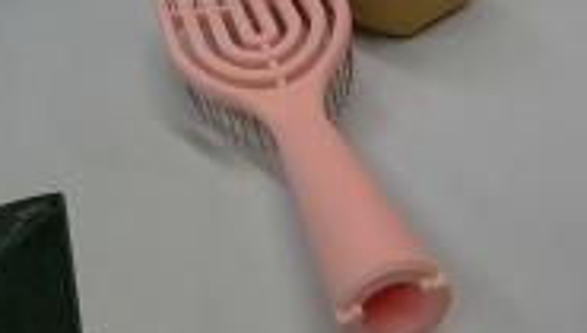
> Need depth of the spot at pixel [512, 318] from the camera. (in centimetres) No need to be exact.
Estimated at 19 centimetres.
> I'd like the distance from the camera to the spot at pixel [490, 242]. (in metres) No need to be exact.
About 0.21 metres from the camera.
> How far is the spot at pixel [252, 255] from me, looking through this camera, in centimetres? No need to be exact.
I'd estimate 23 centimetres.
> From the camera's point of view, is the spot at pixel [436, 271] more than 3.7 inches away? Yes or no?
Yes.
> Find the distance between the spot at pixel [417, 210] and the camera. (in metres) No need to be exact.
About 0.23 metres.
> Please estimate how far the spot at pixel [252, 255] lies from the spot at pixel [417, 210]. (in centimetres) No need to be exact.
Looks like 6 centimetres.
